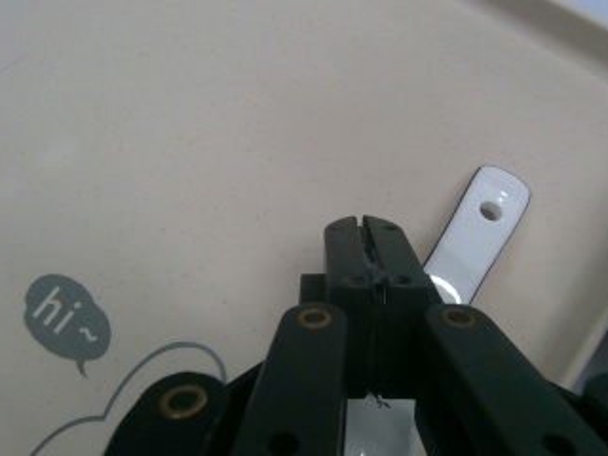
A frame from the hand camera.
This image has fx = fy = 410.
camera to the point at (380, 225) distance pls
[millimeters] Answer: In this image, the depth of the point at (380, 225) is roughly 98 mm.
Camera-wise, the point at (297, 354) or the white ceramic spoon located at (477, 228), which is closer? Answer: Checking the point at (297, 354) against the white ceramic spoon located at (477, 228), the one with less depth is the point at (297, 354).
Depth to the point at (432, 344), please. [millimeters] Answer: The distance from the camera to the point at (432, 344) is 67 mm.
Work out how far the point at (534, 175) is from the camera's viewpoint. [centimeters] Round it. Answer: The range from the camera to the point at (534, 175) is 13 cm.
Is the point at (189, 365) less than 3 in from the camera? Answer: No.
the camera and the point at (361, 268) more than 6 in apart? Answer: No.
